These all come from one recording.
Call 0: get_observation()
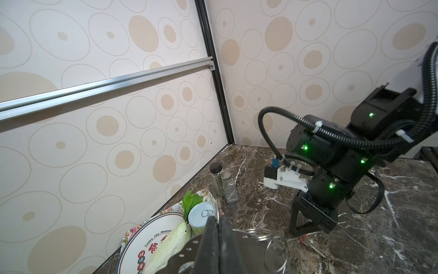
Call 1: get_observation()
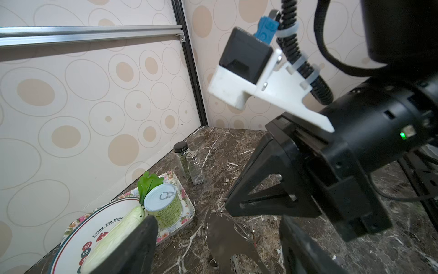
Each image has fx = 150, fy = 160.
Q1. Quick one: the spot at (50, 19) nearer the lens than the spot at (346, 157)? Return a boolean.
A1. false

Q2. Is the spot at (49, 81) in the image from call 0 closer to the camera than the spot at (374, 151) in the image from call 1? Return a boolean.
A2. false

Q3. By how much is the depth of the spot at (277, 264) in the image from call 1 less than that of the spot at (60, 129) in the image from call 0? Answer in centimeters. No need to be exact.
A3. 12 centimetres

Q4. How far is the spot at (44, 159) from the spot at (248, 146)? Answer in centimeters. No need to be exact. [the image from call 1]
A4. ~58 centimetres

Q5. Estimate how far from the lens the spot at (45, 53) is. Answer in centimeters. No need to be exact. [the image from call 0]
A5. ~36 centimetres

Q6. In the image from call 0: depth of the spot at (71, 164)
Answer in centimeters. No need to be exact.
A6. ~40 centimetres

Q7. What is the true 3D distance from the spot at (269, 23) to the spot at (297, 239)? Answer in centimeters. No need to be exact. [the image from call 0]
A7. ~67 centimetres

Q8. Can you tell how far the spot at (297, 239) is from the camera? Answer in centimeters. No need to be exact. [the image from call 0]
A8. ~35 centimetres

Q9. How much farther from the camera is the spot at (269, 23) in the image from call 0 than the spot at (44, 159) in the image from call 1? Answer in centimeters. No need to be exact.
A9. 21 centimetres

